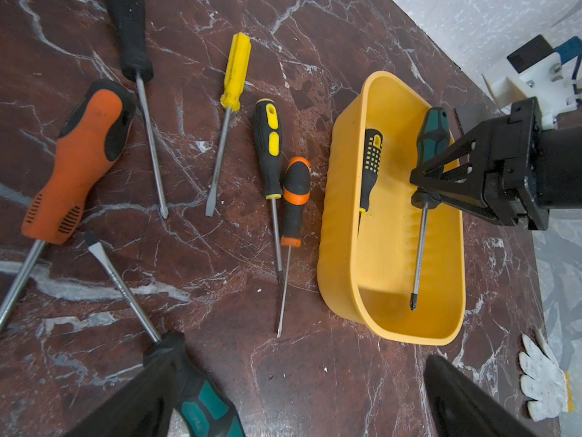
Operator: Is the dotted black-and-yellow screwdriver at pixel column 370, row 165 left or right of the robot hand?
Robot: right
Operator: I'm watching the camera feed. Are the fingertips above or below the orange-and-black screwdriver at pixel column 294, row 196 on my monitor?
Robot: below
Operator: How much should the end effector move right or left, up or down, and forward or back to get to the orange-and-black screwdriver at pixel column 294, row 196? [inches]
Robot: left by 0.1 inches / up by 0.2 inches / forward by 6.1 inches
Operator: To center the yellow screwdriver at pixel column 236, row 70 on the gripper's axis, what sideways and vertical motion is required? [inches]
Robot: left by 2.1 inches / up by 4.0 inches
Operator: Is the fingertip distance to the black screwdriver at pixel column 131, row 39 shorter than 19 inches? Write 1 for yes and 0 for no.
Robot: 1
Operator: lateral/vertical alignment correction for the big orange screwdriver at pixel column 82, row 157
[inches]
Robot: left by 5.0 inches / up by 2.1 inches
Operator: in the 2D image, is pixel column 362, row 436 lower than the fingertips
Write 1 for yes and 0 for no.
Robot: 1
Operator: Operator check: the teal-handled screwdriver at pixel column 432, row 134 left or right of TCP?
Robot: right
